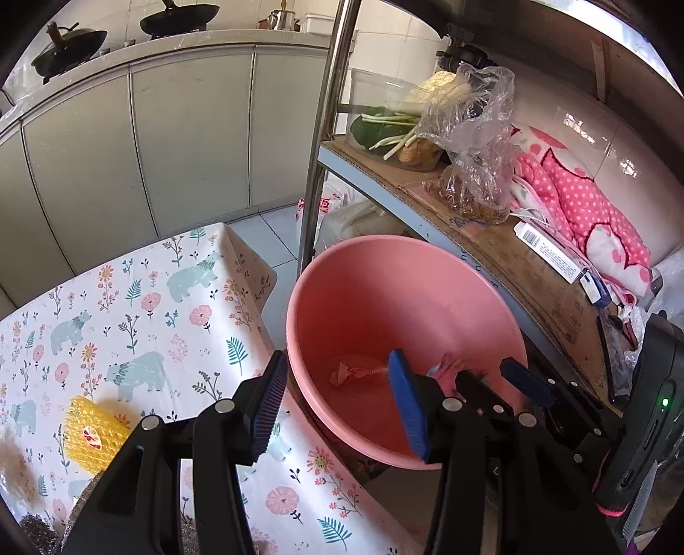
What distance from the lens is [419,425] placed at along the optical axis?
0.07m

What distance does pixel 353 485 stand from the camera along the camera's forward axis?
0.488ft

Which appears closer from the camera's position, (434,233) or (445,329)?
(445,329)

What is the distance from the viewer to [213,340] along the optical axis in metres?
0.20

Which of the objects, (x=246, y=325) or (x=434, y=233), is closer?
(x=246, y=325)

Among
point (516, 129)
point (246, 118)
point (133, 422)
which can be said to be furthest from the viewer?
point (246, 118)

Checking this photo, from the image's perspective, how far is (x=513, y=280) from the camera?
0.27 metres

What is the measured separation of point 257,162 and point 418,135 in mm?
809

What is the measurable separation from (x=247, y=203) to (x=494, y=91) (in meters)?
0.97

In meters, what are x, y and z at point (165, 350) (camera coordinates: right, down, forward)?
(-0.150, 0.052, 0.187)

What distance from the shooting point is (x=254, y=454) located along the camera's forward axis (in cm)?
6.4

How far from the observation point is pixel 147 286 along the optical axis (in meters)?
0.22

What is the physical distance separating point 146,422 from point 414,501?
1.389 ft

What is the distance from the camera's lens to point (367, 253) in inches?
10.57

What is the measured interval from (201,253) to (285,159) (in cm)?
84.6

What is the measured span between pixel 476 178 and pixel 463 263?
0.12m

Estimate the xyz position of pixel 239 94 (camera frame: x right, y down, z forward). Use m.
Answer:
(-0.327, -0.635, 0.633)

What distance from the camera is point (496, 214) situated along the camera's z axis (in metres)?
0.32

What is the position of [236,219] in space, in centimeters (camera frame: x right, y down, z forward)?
(-43.2, -29.5, 101.4)

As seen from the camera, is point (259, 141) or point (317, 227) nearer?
point (317, 227)

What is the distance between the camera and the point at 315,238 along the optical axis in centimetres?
66.8

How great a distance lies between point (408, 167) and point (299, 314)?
13.69 inches

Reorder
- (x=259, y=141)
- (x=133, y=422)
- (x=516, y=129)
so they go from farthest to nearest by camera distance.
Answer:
1. (x=259, y=141)
2. (x=516, y=129)
3. (x=133, y=422)
